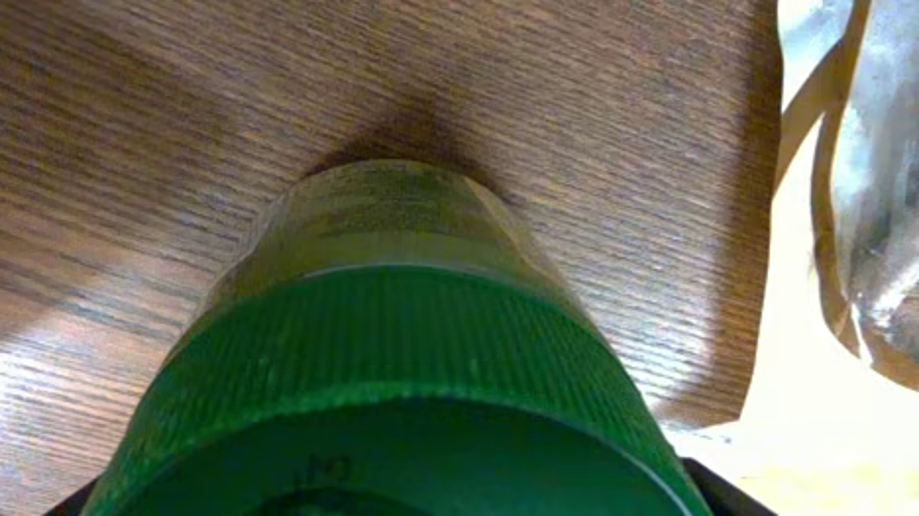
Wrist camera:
Fingertips: closer than 3.2 inches to the green-lidded jar? yes
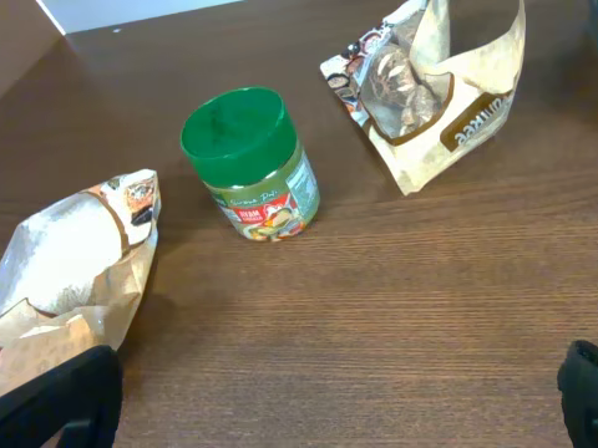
Fingertips: closer than 4 inches to the pale snack bag seen at (427, 100)? no
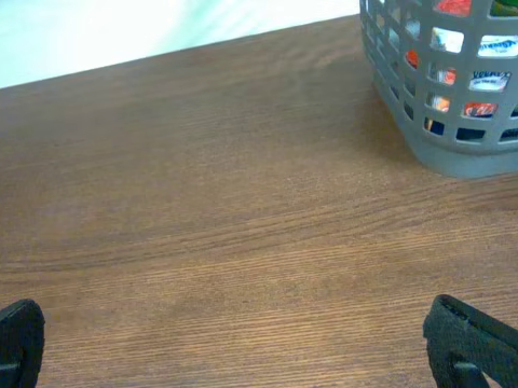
Fingertips: closer than 20 inches to the basket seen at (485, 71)? yes
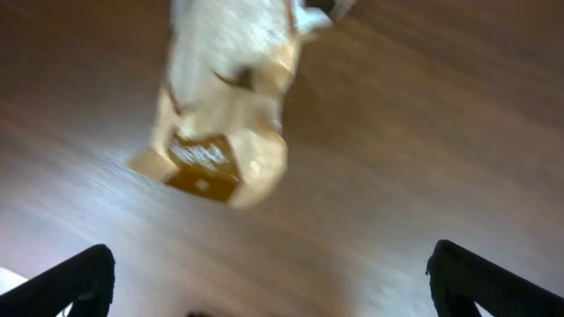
Fingertips: closer than 9 inches to the pale snack bag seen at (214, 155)? yes
